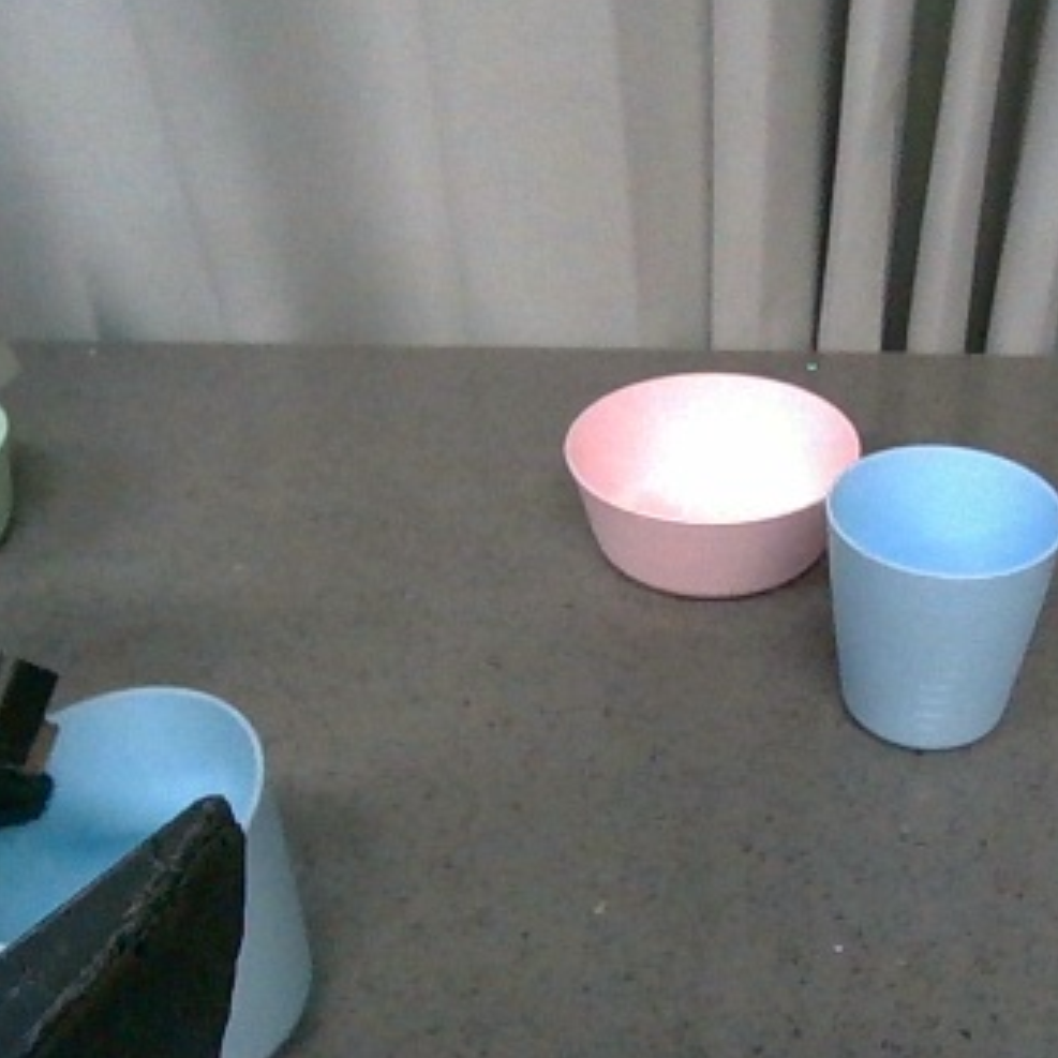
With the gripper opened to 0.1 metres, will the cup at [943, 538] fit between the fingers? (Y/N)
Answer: Y.
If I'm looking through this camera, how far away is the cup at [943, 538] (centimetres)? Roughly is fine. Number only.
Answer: 45
